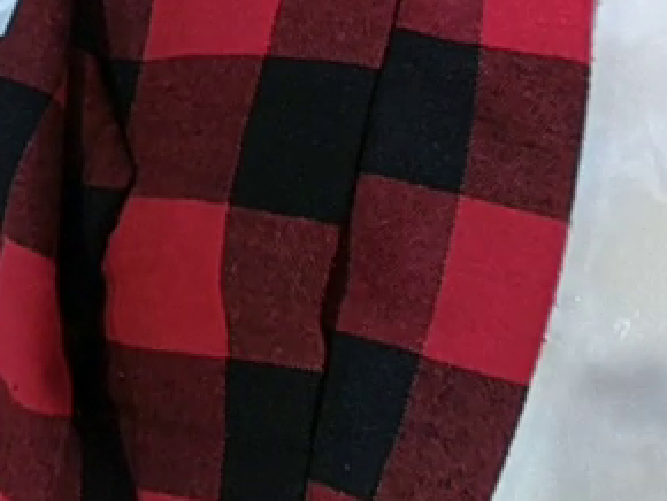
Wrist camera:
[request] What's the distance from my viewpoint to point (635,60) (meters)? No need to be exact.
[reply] Roughly 0.18 meters.
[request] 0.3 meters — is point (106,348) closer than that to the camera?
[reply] Yes.
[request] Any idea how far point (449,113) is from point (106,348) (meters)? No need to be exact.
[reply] Roughly 0.10 meters.
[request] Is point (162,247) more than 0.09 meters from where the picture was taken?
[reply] Yes.
